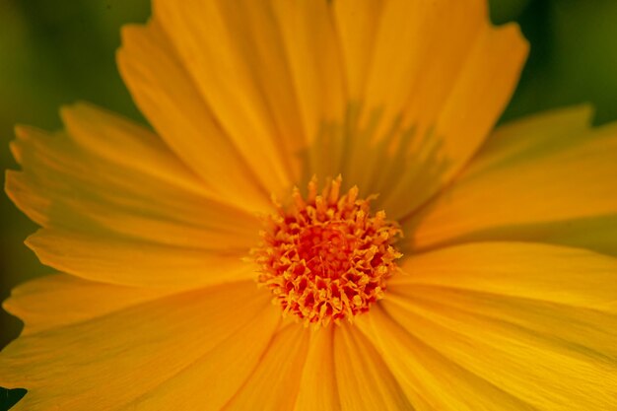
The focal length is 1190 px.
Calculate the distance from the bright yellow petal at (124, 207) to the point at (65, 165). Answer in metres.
Estimated: 0.006 m.
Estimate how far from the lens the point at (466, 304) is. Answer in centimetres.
8.7 cm.
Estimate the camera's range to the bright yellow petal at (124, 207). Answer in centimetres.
About 9.0 cm.
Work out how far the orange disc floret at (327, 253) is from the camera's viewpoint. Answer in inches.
Its depth is about 3.5 in.
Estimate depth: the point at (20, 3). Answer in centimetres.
About 9.5 cm from the camera.
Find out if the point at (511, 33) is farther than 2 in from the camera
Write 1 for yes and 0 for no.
1
